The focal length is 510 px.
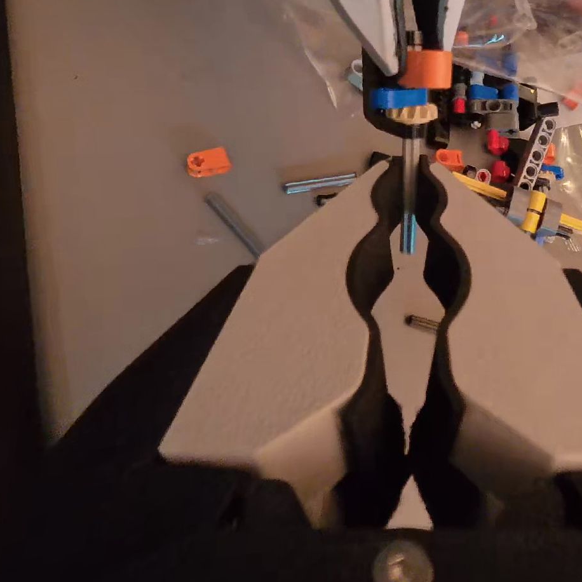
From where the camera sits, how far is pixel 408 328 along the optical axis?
0.687 ft

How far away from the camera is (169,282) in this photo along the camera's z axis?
0.662ft

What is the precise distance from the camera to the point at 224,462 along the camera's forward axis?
7.0 centimetres

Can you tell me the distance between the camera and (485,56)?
7.55 inches

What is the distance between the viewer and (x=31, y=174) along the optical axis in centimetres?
20.3

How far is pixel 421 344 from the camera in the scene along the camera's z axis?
0.209 meters

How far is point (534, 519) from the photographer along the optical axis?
0.184 feet

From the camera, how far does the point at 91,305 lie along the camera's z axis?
197 millimetres
